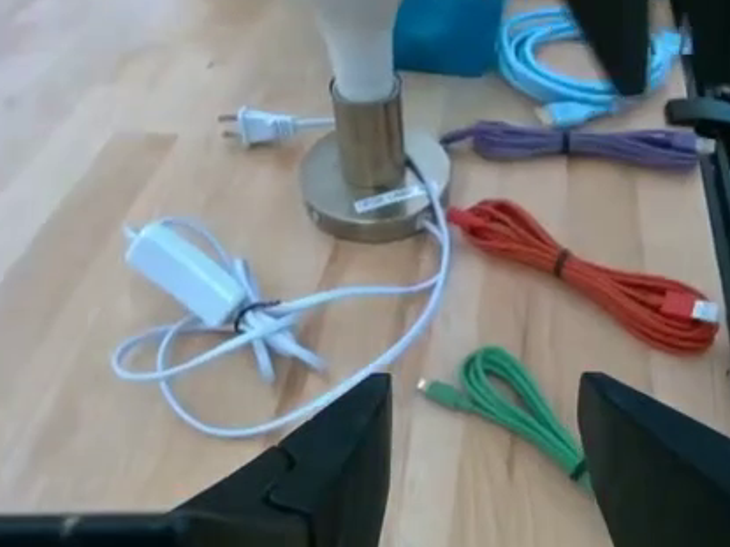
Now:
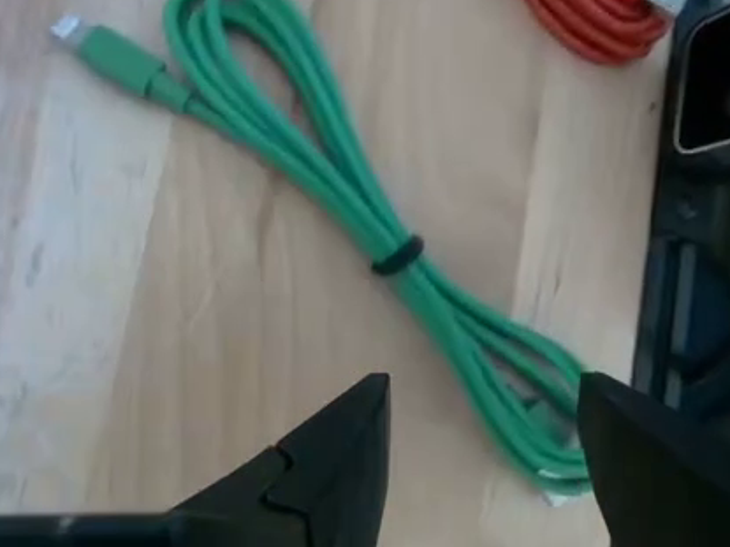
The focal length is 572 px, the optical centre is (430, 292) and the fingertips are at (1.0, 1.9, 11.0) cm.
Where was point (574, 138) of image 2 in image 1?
[678, 396]
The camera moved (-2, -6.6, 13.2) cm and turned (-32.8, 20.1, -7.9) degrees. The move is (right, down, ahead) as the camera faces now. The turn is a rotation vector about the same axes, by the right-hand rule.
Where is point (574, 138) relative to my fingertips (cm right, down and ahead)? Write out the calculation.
Same point in image 1: (678, 396)
Lens distortion: small
Corrected for the turn = (678, 396) rotated by (32.8, -20.1, 7.9) degrees = (473, 77)
Shift in x = 473 - 574 = -101 px
Pixels from centre = 473 - 430 = 43 px
Depth = (focal length · move right - pixels from centre · move ahead) / shift = (572 · (-2) - 43 · 13.2) / (-101) = (-1144 - 567.6) / (-101) = -1711.6 / (-101) = 16.9 cm
Right of the camera = (x - centre x) · depth / focal length = (574 - 430) · 16.9 / 572 = 4.3 cm
Down from the camera = (y - centre y) · depth / focal length = (138 - 292) · 16.9 / 572 = -4.5 cm
From the fingertips = (right, down, depth) - fingertips = (4.3, -4.5, 16.9) - (1.0, 1.9, 11.0) = (3.3, -6.4, 5.9) cm
Would the fingertips close on that exact spot? no
